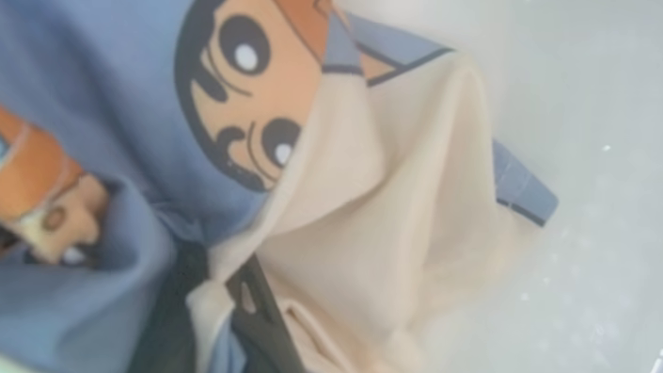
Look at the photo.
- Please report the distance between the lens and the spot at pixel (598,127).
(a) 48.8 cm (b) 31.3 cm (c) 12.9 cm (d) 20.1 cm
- c
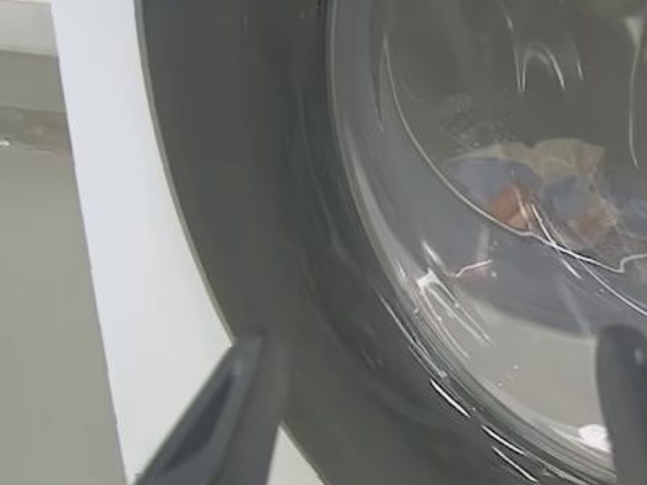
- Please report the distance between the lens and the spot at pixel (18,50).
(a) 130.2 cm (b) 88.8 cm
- a
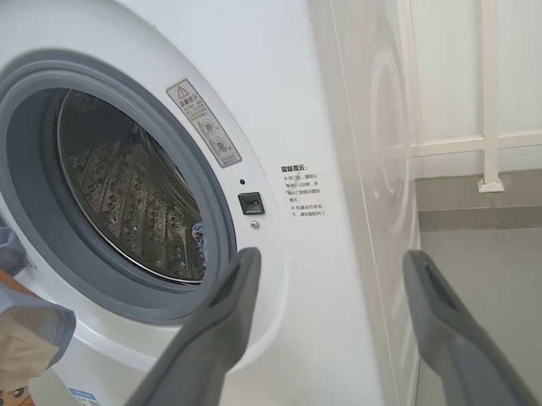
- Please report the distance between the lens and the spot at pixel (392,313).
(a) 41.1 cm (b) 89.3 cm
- a
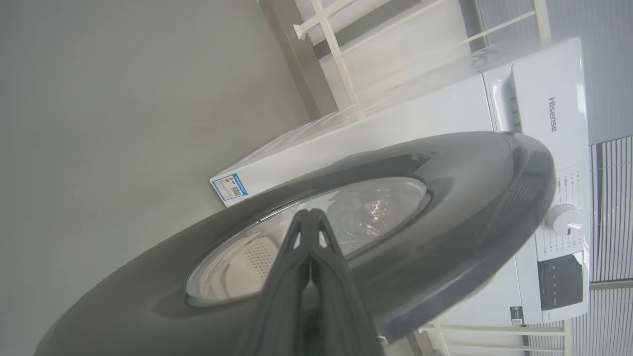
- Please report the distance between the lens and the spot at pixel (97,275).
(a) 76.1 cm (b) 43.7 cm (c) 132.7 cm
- b
